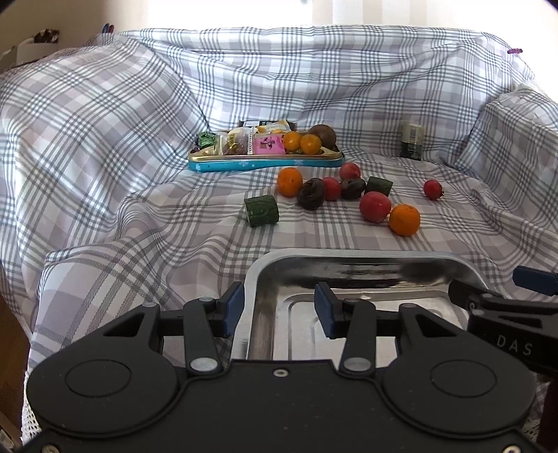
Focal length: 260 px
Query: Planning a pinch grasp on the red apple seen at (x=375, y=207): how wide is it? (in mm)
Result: 42 mm wide.
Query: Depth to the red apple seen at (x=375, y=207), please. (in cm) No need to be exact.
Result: Around 31 cm.
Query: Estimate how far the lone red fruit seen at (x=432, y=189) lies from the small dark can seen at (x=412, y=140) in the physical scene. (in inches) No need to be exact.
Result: Roughly 9 in.
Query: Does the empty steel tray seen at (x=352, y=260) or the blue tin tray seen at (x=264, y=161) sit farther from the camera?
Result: The blue tin tray, I'd say.
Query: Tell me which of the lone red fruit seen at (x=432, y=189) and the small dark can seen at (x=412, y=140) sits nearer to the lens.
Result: Closer: the lone red fruit
